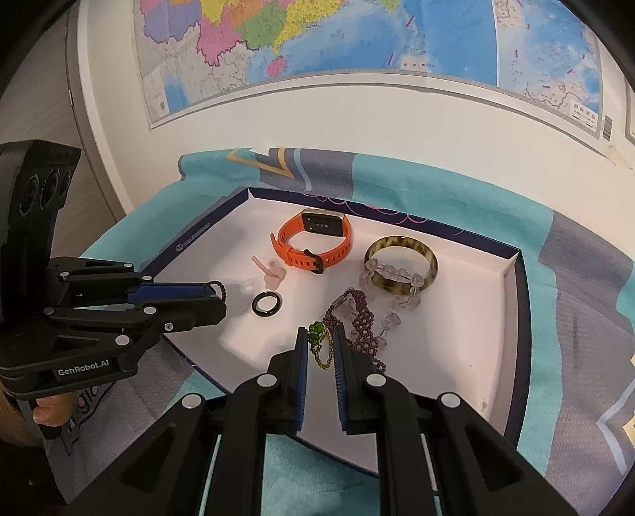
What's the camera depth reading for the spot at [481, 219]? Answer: 223 millimeters
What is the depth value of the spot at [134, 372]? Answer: 81 millimeters
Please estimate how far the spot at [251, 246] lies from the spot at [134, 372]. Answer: 170 millimeters
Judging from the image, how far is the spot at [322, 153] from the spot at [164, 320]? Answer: 279 millimeters
